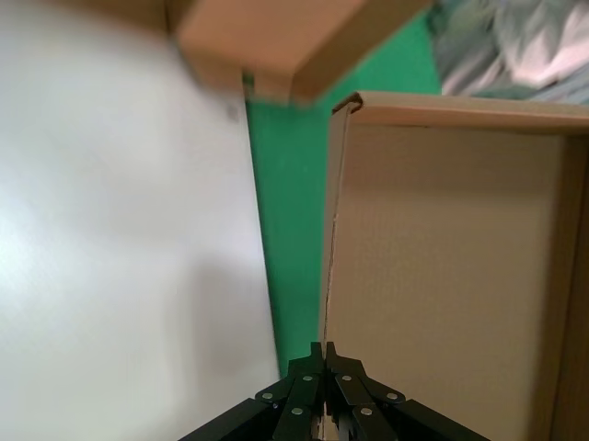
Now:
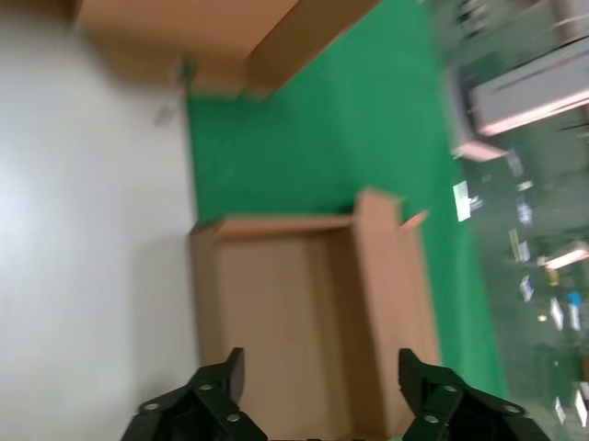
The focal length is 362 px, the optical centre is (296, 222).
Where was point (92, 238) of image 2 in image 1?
[182, 202]
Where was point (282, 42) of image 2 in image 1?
[322, 59]
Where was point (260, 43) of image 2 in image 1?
[303, 61]
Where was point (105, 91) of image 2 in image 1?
[189, 92]
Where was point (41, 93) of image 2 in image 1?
[147, 90]
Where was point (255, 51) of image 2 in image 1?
[298, 68]
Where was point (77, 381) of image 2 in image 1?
[174, 313]
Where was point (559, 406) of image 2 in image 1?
out of view
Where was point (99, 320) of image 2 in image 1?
[189, 267]
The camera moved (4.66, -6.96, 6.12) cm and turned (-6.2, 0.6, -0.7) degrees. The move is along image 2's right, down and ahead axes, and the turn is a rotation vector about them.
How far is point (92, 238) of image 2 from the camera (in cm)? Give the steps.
Same point in image 1: (182, 202)
Lens distortion: small
With the camera's turn undone = (182, 202) rotated by (6.2, -0.6, 0.7) degrees = (177, 161)
Shift in x = 177 − 92 = 85 px
Pixels from centre = 177 − 296 = -119 px
Depth = (focal length × move right − pixels from centre × move ahead) ÷ shift = (362 × 4.66 − (-119) × 6.12) ÷ 85 = (1686.92 − (-728.28)) ÷ 85 = 2415.2 ÷ 85 = 28.4 cm
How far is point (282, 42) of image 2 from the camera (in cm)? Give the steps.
Same point in image 1: (322, 59)
Lens distortion: small
With the camera's turn undone = (322, 59) rotated by (6.2, -0.6, 0.7) degrees = (322, 10)
Shift in x = 322 − 282 = 40 px
Pixels from centre = 322 − 296 = 26 px
Depth = (focal length × move right − pixels from centre × move ahead) ÷ shift = (362 × 4.66 − 26 × 6.12) ÷ 40 = (1686.92 − 159.12) ÷ 40 = 1527.8 ÷ 40 = 38.2 cm
